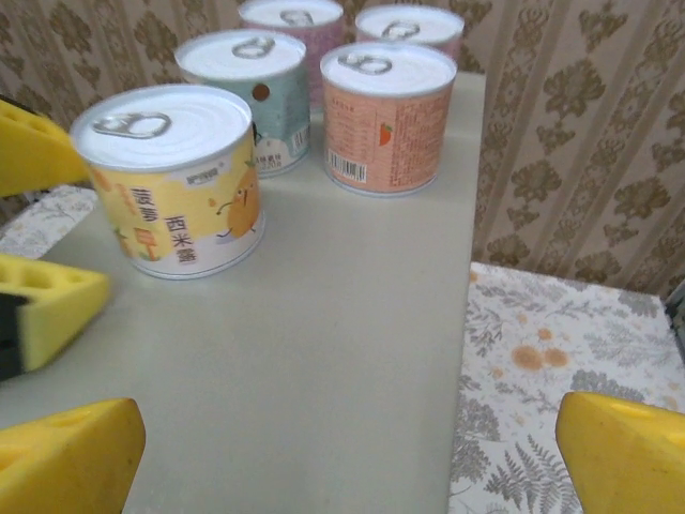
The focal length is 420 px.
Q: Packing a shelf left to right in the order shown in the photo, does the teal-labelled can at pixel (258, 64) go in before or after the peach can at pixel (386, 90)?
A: before
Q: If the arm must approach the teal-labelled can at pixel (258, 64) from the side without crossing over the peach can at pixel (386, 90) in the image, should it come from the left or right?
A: left
